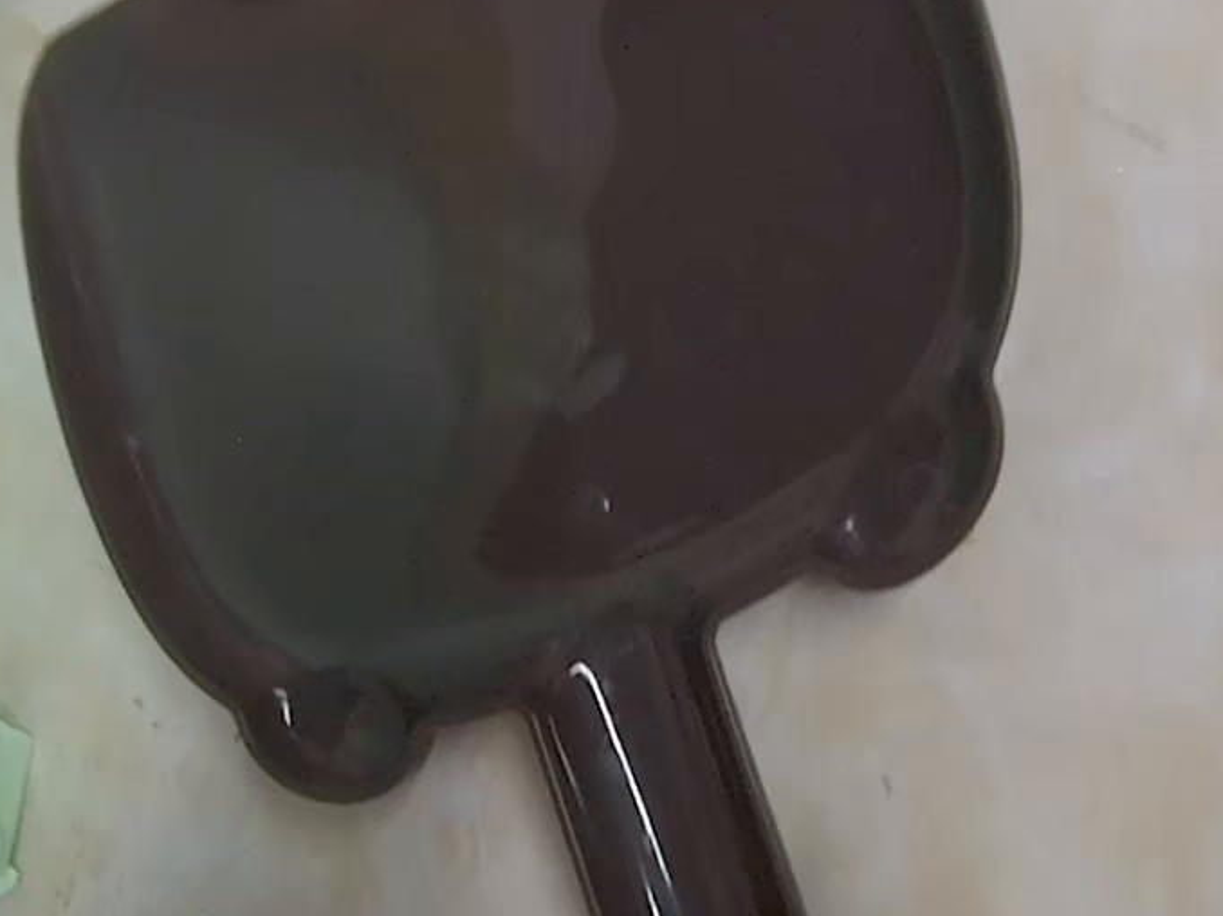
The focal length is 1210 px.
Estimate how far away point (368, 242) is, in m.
0.207
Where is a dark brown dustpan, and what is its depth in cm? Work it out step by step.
Location: (525, 202)
Endpoints: (222, 699), (992, 479)
Size in the image = √((992 - 222)² + (699 - 479)²) = 801 px
Real size ≈ 12.9 cm
Depth = focal length × real size / size in the image = 1210 × 12.9 / 801 = 19.5 cm
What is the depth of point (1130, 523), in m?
0.168
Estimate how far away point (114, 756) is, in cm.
22.1
